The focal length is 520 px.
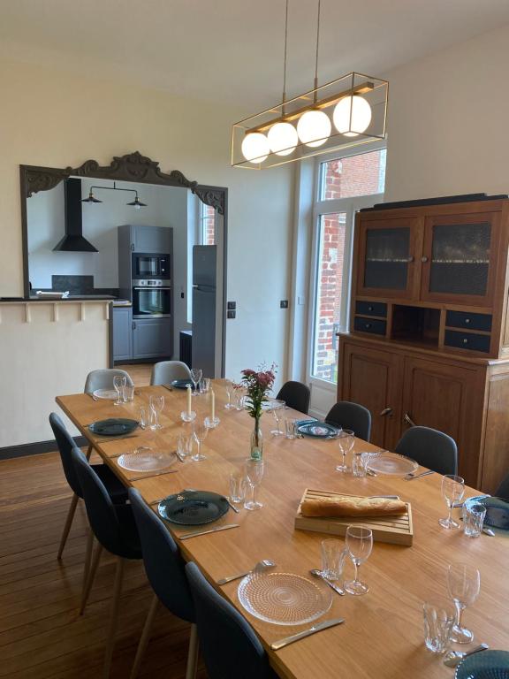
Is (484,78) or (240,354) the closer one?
(484,78)

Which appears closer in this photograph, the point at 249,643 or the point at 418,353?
the point at 249,643

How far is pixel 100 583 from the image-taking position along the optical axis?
2766 millimetres

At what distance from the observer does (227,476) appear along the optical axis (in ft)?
7.21

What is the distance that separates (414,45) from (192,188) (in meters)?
2.20

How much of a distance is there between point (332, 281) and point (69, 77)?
3018 mm

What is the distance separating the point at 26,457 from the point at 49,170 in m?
2.43

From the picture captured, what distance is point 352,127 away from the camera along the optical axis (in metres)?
2.15

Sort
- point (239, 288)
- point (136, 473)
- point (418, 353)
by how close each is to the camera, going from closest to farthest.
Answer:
point (136, 473)
point (418, 353)
point (239, 288)

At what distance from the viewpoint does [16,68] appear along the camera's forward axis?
4.07 meters

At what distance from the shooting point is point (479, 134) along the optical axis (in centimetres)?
363

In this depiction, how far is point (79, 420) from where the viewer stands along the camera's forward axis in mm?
2846

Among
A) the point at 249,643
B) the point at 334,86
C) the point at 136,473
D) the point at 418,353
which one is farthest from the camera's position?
the point at 334,86

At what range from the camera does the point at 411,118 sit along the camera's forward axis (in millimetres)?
4129

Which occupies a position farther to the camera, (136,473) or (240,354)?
(240,354)

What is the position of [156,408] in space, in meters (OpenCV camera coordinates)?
(-0.53, 0.37, 2.79)

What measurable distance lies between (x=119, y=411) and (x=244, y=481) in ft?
4.32

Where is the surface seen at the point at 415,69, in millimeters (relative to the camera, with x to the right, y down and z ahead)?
(1259, -2107, 4043)

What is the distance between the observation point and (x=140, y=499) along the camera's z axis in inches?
70.8

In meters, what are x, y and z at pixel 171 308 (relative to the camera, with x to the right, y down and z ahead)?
(-1.31, -0.48, 8.23)

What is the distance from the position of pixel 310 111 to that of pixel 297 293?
3.40m

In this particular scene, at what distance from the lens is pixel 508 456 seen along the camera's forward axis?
3338 millimetres

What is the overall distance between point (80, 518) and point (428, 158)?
3.64 m
